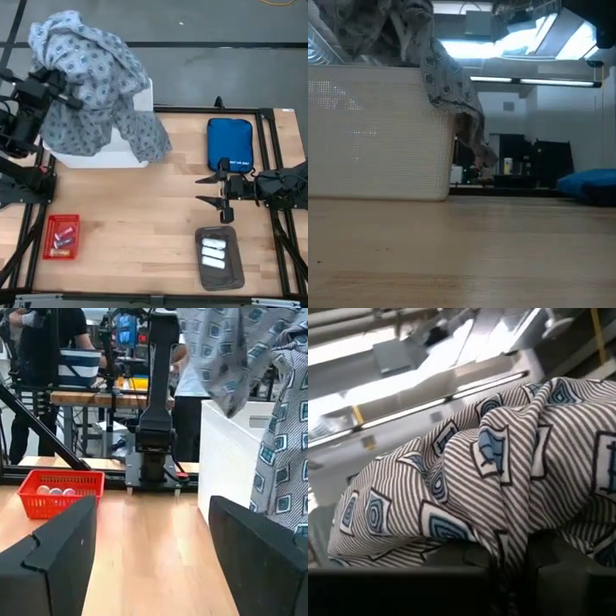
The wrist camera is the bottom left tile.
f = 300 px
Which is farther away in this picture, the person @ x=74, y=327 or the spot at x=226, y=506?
the person @ x=74, y=327
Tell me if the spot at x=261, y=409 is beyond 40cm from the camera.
yes
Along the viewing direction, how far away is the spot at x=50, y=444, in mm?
639mm
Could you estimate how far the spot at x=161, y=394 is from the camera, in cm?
65.7cm
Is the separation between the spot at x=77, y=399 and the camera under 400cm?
yes
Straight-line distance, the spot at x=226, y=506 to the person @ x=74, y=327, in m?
2.081m
